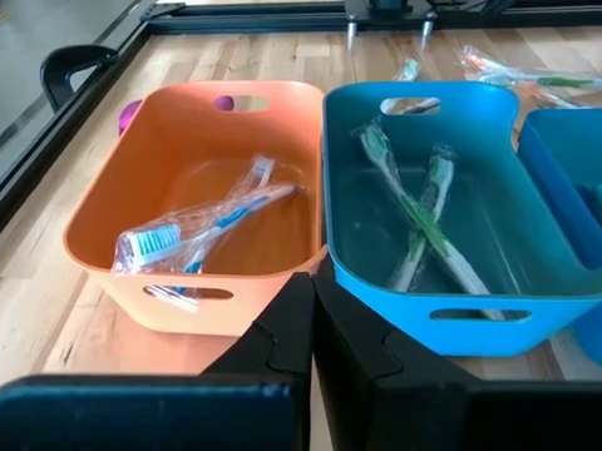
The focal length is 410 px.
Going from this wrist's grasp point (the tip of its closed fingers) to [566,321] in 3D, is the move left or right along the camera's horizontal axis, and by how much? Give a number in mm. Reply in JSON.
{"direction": "right", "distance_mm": 126}

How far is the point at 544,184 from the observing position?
27.9 centimetres

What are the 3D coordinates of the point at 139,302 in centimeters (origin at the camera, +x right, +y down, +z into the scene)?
(-8.9, 4.3, 21.9)

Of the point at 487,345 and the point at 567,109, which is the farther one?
the point at 567,109

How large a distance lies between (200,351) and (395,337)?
20.2cm

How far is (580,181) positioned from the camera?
34.9cm

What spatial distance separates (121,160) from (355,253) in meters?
0.18

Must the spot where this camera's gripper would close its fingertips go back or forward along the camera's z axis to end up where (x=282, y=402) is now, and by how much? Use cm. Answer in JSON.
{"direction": "back", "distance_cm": 7.6}

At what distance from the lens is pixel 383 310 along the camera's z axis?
0.20 m

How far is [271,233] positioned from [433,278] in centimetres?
12.1

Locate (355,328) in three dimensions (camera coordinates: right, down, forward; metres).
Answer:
(0.010, 0.019, 0.074)

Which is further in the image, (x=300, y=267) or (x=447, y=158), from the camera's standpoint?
(x=447, y=158)

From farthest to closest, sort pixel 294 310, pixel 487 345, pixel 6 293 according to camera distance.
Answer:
pixel 6 293 → pixel 487 345 → pixel 294 310

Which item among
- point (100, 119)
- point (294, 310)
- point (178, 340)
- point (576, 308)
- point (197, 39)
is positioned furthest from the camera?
point (197, 39)

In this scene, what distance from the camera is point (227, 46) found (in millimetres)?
581

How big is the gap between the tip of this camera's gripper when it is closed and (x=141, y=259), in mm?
116

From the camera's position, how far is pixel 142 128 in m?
0.30

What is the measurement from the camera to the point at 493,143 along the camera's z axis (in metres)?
0.33

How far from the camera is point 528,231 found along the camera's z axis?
27.9 cm

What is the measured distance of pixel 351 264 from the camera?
292mm

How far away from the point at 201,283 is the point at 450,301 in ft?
0.38

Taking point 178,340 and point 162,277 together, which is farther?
point 178,340

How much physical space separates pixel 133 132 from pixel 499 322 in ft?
0.86

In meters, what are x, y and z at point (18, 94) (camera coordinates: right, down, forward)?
(-1.729, -0.803, 2.356)

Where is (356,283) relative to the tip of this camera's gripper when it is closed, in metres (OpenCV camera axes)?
(0.023, 0.007, 0.079)

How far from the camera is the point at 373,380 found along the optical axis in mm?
59

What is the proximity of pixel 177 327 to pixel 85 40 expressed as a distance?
342.8 cm
